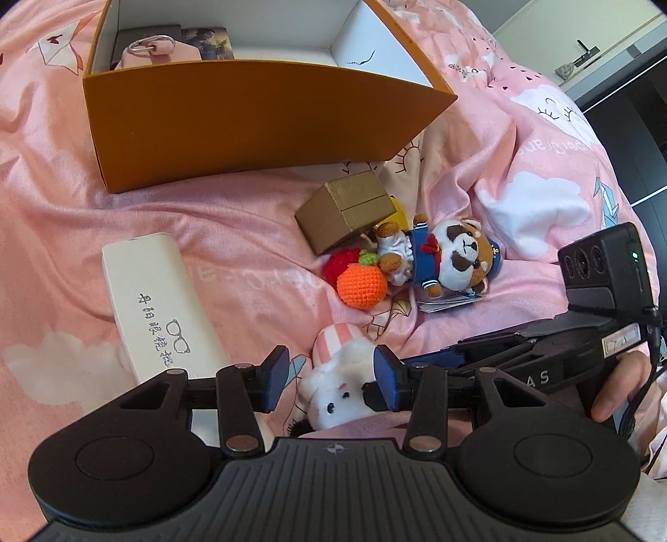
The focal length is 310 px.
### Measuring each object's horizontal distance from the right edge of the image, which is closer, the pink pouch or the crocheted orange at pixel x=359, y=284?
the crocheted orange

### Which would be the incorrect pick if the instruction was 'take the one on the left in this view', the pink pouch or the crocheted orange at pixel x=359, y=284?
the crocheted orange

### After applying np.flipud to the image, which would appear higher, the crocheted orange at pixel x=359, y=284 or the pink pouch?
the crocheted orange

